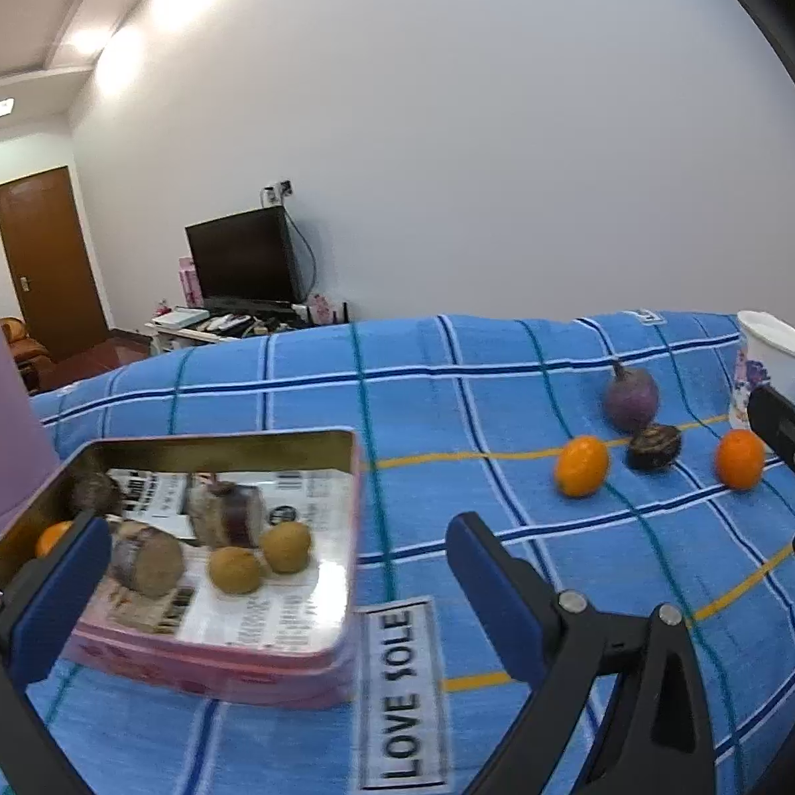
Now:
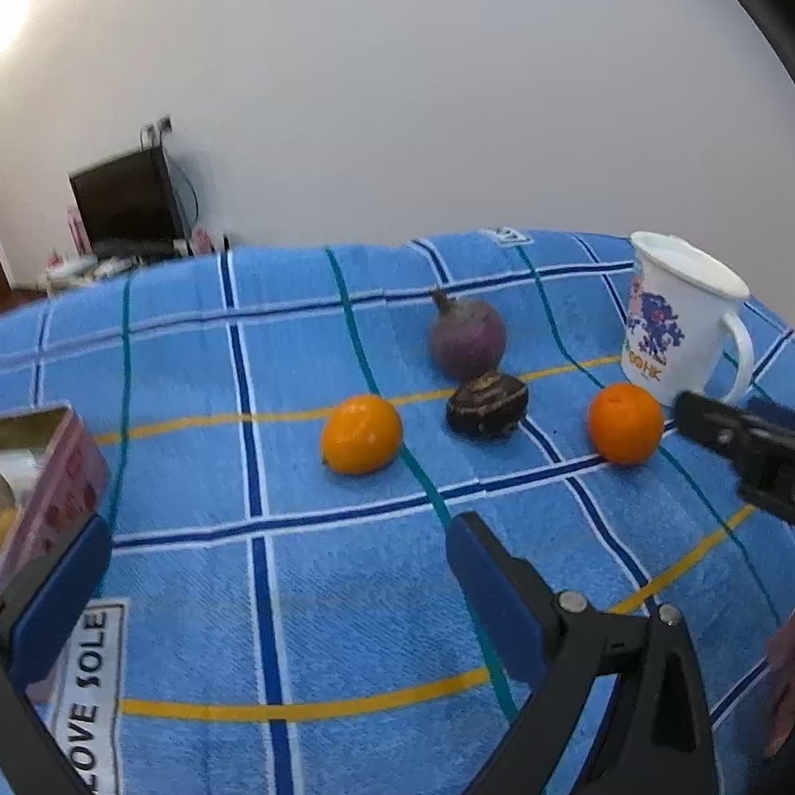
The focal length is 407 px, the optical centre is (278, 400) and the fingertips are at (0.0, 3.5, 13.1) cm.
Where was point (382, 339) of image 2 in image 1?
[570, 397]
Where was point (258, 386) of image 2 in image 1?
[485, 430]
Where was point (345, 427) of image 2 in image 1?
[572, 461]
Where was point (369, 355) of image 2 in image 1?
[562, 410]
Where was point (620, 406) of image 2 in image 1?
[740, 443]
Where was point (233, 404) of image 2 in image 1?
[468, 444]
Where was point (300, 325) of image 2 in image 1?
[511, 382]
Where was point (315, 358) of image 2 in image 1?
[525, 409]
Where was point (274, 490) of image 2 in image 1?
[528, 508]
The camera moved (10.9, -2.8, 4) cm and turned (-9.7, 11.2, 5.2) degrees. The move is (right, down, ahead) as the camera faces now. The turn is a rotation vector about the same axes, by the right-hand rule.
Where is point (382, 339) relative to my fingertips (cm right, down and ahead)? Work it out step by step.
Same point in image 1: (570, 397)
Lens distortion: too large to triangulate
Estimated depth ≈ 26.5 cm
Right of the camera ≈ 7.0 cm
Down from the camera ≈ -4.1 cm
From the fingertips = (right, down, depth) - fingertips = (7.0, -4.1, 26.5) - (0.0, 3.5, 13.1) = (7.0, -7.6, 13.4) cm
Between the fingers? no
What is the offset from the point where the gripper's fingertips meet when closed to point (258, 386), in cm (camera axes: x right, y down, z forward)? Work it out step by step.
Same point in image 1: (485, 430)
Lens distortion: too large to triangulate
Estimated depth ≈ 25.8 cm
Right of the camera = (x - centre x) * depth / focal length = (258 - 278) * 25.8 / 407 = -1.3 cm
Down from the camera = (y - centre y) * depth / focal length = (386 - 400) * 25.8 / 407 = -0.9 cm
From the fingertips = (right, down, depth) - fingertips = (-1.3, -0.9, 25.8) - (0.0, 3.5, 13.1) = (-1.3, -4.4, 12.7) cm
Between the fingers? no
